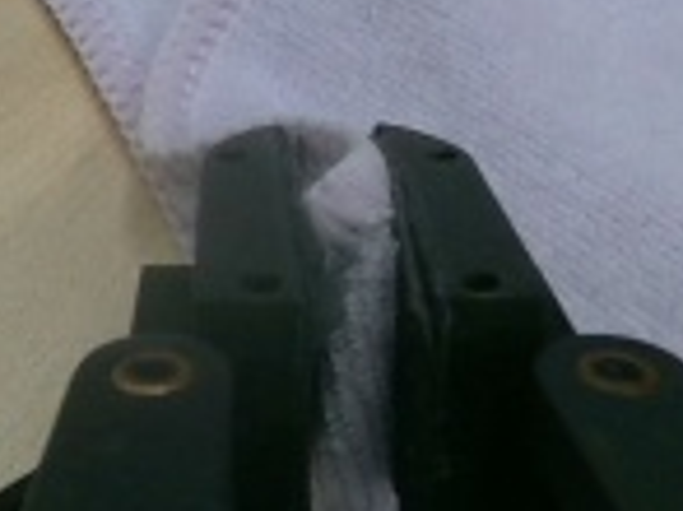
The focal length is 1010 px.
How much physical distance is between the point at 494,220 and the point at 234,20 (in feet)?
0.156

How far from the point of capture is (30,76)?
0.110 metres

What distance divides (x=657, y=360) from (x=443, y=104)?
65 mm

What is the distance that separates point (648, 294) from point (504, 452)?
5.6 centimetres

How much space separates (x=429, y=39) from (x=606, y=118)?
0.027m

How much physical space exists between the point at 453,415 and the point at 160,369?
0.023 meters

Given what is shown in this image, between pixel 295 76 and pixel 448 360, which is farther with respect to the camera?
pixel 295 76

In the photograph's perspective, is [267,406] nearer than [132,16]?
Yes

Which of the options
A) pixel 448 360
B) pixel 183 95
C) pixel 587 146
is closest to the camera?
pixel 448 360

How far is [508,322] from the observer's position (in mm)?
78

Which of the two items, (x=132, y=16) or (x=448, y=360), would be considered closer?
(x=448, y=360)

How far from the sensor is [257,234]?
0.086 meters

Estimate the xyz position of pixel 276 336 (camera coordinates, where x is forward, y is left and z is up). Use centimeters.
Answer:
(7.7, 0.5, -0.6)

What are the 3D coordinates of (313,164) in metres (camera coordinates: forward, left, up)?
(0.113, 0.003, 0.010)

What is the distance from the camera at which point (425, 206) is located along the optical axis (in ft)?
0.296

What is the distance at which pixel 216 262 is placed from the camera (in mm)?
82

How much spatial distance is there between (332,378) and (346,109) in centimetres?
4.4

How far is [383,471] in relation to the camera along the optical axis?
0.091 metres

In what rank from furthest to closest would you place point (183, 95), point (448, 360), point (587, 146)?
point (587, 146)
point (183, 95)
point (448, 360)

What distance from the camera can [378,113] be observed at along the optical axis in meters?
0.126

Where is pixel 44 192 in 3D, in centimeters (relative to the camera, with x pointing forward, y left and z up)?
(10.1, 3.1, 0.6)

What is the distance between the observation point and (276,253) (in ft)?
0.271

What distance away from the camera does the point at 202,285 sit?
0.257ft
